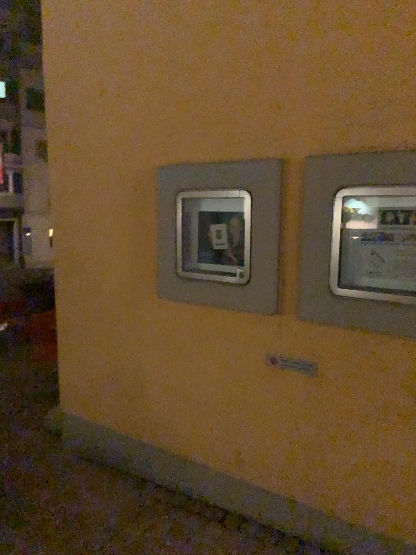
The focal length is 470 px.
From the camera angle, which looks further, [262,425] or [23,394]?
[23,394]

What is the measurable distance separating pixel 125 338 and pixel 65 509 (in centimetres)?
97

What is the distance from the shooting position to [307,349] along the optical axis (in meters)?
2.08

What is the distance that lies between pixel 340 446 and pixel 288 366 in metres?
0.40

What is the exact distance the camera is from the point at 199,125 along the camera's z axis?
2.28 meters

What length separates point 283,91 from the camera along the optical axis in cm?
201

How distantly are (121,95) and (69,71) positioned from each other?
1.55 ft

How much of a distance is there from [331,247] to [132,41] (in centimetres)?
154

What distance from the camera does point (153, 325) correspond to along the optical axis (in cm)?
260

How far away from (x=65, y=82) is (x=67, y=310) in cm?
140

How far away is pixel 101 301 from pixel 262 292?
113cm

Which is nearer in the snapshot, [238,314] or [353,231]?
[353,231]

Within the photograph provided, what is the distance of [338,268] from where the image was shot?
6.53 feet

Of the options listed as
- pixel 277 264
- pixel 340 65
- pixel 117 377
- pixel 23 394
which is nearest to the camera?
pixel 340 65

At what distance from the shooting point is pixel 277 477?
2.25 meters

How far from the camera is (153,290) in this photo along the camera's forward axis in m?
2.56

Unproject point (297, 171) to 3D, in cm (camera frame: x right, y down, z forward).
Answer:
(39, -43, 201)

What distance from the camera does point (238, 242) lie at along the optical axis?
227 centimetres

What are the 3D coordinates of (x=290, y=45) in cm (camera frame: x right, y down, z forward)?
(35, -96, 197)

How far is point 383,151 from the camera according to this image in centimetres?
178

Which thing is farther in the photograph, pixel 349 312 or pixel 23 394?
pixel 23 394

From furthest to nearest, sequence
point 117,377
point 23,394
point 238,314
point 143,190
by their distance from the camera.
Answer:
point 23,394
point 117,377
point 143,190
point 238,314

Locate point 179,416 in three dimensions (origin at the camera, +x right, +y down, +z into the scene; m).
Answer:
(-0.15, 0.80, 2.56)
